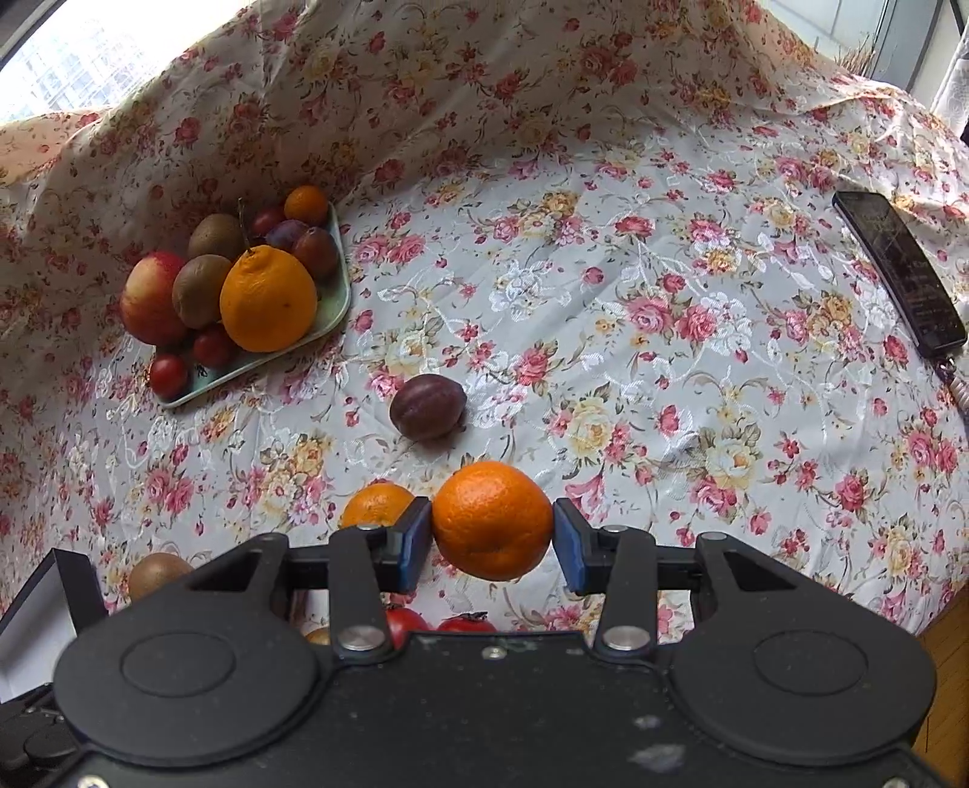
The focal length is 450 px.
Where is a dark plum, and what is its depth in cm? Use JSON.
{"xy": [427, 405], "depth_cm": 23.3}
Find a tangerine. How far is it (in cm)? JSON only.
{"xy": [492, 519], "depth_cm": 11.8}
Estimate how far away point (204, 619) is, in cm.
5.2
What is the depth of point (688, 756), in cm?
3.5
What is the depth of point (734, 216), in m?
0.290
